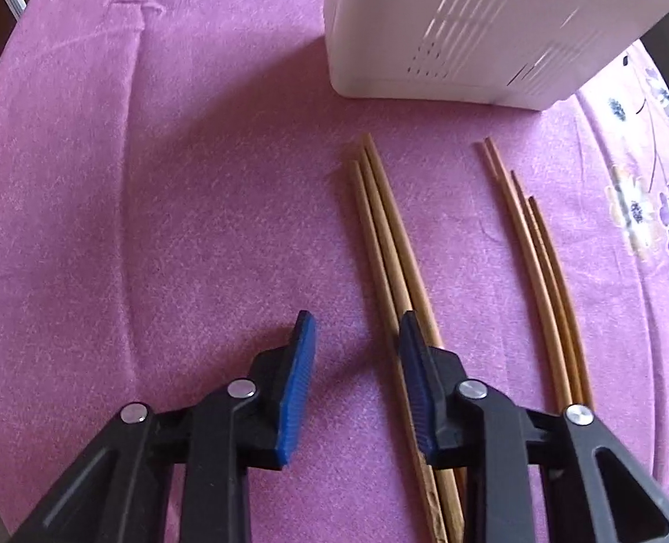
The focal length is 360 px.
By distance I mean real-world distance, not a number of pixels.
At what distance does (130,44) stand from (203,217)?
0.381 feet

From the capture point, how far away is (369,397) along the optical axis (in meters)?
0.130

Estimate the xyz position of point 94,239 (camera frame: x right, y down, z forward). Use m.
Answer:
(-0.101, -0.011, 0.125)

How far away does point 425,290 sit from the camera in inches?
5.42

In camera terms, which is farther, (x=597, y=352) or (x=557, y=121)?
(x=557, y=121)

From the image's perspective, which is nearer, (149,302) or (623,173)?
(149,302)

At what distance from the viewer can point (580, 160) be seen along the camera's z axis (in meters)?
0.165

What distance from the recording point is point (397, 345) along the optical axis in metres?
0.131

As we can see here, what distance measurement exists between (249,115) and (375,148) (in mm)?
57

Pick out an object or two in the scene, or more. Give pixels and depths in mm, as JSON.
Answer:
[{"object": "white slotted utensil holder", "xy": [477, 0], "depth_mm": 86}]

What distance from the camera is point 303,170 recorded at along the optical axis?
14.1cm

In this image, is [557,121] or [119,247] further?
[557,121]

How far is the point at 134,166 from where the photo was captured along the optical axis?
0.432 feet

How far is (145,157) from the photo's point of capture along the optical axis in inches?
5.23

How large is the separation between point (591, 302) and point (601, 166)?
88mm

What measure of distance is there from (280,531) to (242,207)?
134 millimetres

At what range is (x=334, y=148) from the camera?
5.69 inches

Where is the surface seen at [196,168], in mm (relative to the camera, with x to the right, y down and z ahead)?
(-58, -41, 135)
